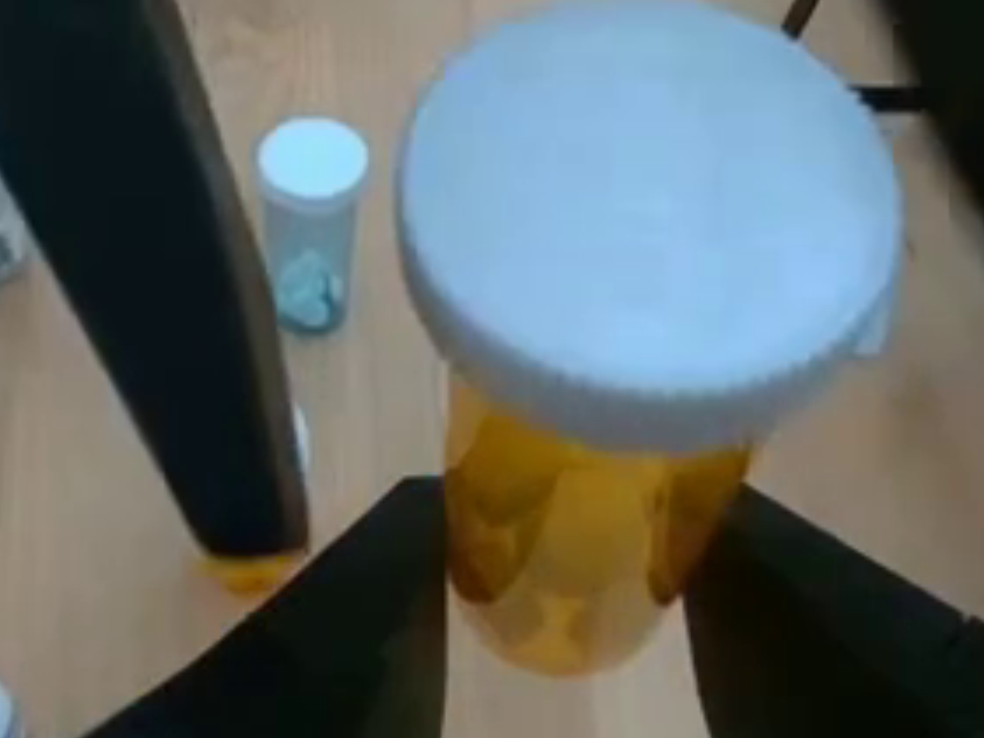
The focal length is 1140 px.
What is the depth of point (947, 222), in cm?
37.6
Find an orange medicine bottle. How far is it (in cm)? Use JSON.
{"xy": [593, 512], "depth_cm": 7.8}
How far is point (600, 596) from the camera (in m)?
0.09
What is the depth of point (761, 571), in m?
0.08
